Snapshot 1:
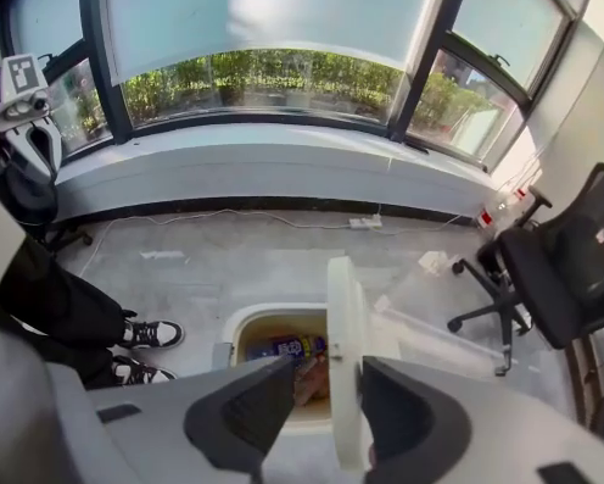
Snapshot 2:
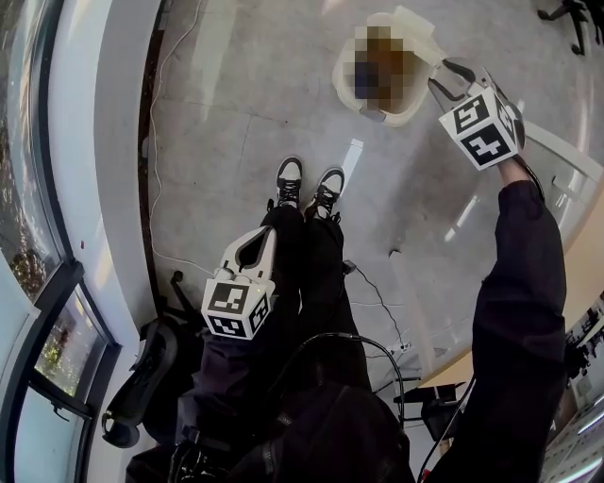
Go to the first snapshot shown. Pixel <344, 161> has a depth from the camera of 81.6cm.
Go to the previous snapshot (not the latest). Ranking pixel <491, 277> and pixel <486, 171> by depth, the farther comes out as pixel <486, 171>.
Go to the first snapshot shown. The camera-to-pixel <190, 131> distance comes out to 86.5cm.
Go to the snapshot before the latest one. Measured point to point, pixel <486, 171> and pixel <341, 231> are 131.2cm apart.
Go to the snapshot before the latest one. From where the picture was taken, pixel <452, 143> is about 100.4cm away.
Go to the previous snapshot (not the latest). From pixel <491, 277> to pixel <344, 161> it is 117.0cm.
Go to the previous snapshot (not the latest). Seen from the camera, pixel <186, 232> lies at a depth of 92.3cm.
